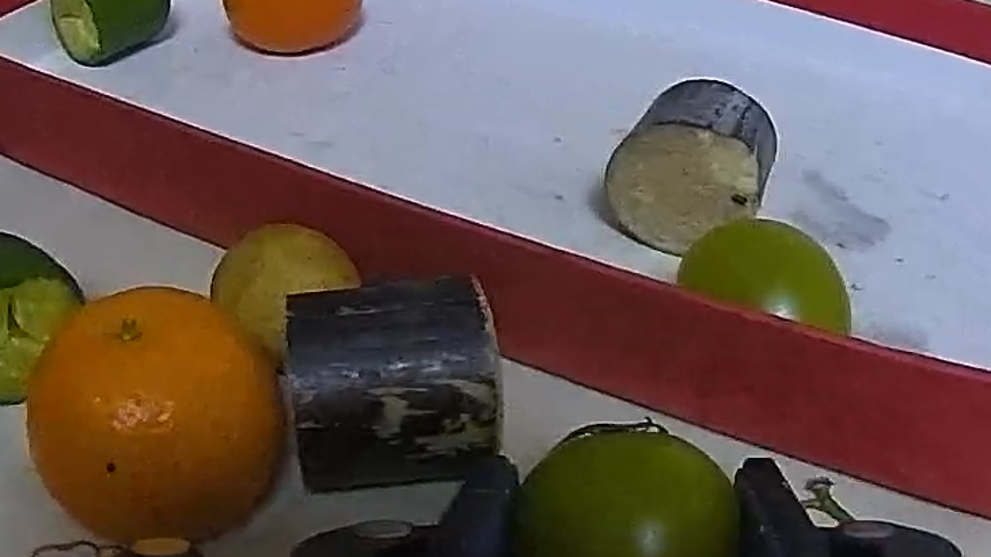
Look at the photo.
Question: Going by the picture alone, is the dark stub up or down from the green tomato-like fruit located at (625, 542)? One word.
Answer: up

Question: Does the dark stub have a width below 1.4 cm? Answer yes or no.
Answer: no

Question: Which side of the image would the green tomato-like fruit located at (625, 542) move toward on its way to the dark stub, the left or the right?
Answer: left

